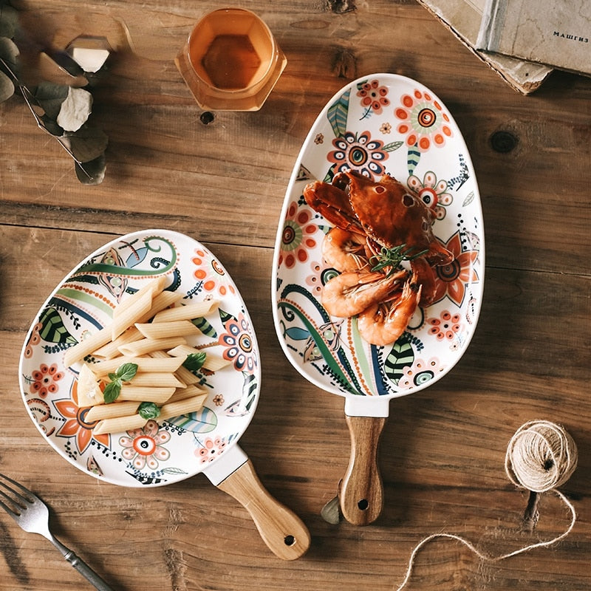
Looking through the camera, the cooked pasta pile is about 67.2 centimeters away.
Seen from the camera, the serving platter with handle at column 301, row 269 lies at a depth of 69.6 centimeters.
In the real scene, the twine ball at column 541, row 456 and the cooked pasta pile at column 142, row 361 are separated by 29.2 centimeters, point to point.
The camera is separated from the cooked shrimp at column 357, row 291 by 67.6 centimeters.
